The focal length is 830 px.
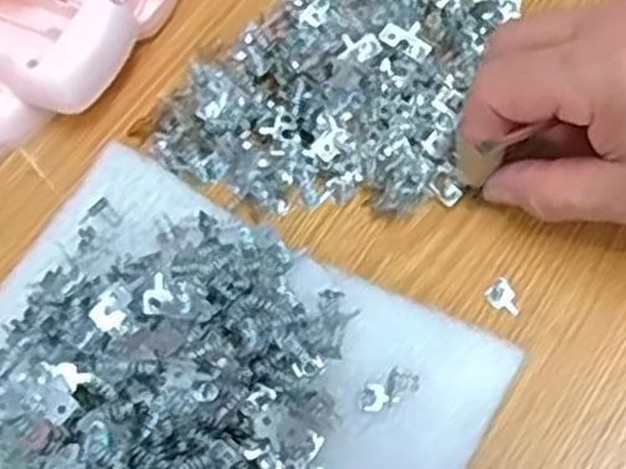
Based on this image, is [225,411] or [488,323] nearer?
[225,411]

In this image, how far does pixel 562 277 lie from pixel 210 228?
137 mm

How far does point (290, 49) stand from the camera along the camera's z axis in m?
0.35

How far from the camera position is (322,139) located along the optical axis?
0.34 m

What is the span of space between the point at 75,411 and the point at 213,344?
0.05 m

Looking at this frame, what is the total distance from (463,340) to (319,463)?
0.07 meters

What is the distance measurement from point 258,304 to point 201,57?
0.12 metres

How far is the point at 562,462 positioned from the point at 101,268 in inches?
7.27

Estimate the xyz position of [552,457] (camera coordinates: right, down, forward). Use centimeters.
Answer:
(8.6, 8.0, 28.6)

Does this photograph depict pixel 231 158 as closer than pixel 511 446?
No

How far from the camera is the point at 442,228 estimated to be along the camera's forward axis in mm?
330

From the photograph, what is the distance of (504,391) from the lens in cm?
29.4

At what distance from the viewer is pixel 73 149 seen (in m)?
0.36

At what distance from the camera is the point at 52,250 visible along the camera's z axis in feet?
1.09

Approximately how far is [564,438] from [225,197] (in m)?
0.16

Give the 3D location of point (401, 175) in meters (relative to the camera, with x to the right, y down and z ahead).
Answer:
(0.036, -0.023, 0.330)

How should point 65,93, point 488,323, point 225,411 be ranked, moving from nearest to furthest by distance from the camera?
point 225,411, point 488,323, point 65,93

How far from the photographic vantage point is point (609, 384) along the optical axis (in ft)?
0.96

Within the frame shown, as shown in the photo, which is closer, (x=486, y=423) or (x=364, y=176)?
(x=486, y=423)

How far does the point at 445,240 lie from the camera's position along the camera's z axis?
32.8 centimetres

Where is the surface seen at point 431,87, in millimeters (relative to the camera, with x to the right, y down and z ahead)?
(49, -59, 336)

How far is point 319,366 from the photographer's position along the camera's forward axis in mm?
295

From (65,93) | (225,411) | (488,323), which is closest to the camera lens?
(225,411)
